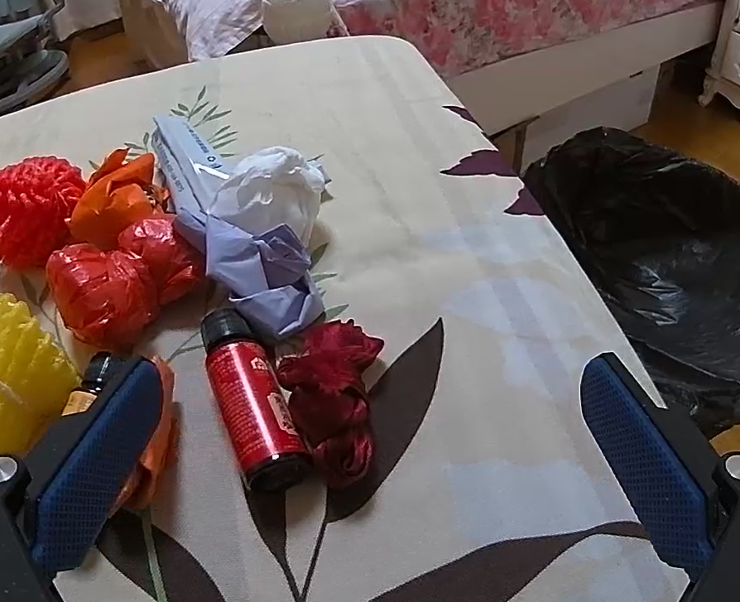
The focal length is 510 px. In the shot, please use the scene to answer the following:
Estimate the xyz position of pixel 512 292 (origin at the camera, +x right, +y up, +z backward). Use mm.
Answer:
(63, 3, -221)

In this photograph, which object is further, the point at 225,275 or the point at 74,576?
the point at 225,275

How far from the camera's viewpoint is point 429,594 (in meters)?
0.140

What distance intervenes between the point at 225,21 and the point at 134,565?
2.160ft

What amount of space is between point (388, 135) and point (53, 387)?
0.234 metres

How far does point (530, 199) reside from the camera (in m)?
0.265

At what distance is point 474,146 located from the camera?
0.297 m

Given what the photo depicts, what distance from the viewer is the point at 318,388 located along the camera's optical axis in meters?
0.159

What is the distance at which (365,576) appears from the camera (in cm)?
14.5

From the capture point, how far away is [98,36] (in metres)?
2.279

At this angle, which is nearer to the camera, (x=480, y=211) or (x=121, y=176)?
(x=121, y=176)

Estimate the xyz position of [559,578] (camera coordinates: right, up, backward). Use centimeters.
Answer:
(6.0, -9.2, -14.0)

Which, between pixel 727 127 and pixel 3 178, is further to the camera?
pixel 727 127

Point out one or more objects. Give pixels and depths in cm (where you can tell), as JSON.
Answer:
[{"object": "red foam net", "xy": [26, 208]}, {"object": "floral tablecloth", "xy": [414, 521], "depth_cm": 15.7}, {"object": "red bottle", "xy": [252, 401], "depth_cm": 16.3}, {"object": "white bag", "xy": [271, 190], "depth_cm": 20.7}, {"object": "dark red ribbon", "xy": [333, 397], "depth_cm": 15.9}, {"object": "lilac glove", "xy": [266, 276], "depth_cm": 20.1}]

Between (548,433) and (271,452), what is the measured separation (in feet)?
0.320

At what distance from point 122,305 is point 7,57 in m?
2.660

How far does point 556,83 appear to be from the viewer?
1.000 m

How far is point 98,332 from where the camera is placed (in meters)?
0.174
